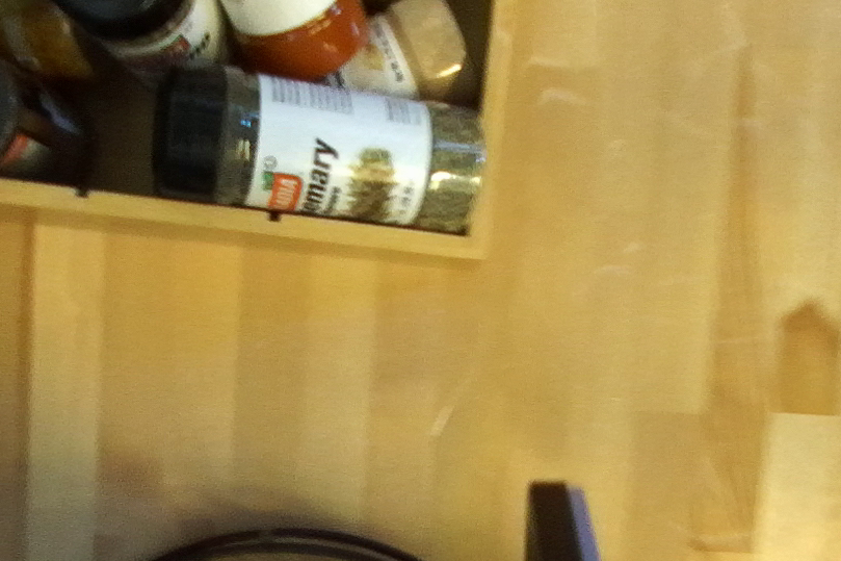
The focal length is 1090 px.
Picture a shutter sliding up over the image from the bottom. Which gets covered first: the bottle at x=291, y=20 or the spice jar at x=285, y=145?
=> The spice jar.
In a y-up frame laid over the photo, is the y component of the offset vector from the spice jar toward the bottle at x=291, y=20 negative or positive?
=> Positive.
